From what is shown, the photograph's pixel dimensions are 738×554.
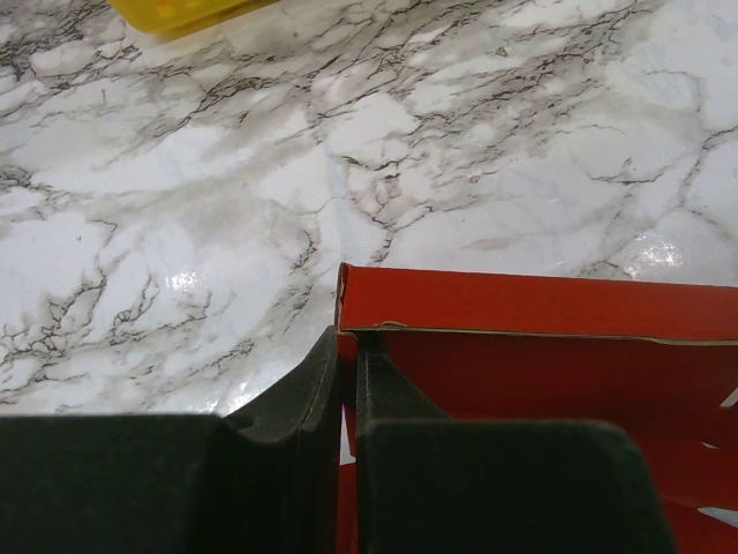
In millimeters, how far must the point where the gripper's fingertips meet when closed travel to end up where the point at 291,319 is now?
56

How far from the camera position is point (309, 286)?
0.200 m

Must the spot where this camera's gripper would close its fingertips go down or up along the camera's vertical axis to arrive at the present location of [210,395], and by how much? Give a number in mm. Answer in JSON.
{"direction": "down", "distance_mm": 30}

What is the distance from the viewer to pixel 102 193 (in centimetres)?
22.8

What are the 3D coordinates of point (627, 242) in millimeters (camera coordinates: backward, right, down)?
(-187, 107, -17)

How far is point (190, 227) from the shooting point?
0.709 feet

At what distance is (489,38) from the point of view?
222mm

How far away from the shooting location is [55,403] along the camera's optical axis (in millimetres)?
202

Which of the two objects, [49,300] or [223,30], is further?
[223,30]

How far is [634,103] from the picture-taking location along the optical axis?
0.666 ft

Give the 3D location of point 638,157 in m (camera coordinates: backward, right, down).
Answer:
(-0.196, 0.117, -0.055)

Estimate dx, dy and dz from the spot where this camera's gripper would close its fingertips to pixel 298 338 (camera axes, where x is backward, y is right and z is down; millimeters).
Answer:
(-46, -26, 5)

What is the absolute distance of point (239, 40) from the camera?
0.243 meters

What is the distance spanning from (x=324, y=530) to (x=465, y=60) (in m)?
0.217

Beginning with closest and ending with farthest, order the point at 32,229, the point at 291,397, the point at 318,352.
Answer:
the point at 291,397 → the point at 318,352 → the point at 32,229

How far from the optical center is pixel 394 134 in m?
0.215

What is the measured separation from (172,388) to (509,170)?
17.8 cm

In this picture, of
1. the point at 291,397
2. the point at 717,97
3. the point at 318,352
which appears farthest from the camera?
the point at 717,97

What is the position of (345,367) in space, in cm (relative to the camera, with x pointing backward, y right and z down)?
(-11.3, -0.7, 2.1)

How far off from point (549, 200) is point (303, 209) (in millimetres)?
110

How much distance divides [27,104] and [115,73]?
0.177 ft

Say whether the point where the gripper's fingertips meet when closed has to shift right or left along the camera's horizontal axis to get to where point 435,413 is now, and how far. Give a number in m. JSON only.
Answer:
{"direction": "right", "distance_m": 0.018}

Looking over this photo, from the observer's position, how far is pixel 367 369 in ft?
0.346

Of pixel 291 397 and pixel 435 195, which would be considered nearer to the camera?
pixel 291 397

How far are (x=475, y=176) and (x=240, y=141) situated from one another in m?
0.117

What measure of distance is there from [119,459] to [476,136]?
0.205m

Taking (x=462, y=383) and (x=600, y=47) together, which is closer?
(x=462, y=383)
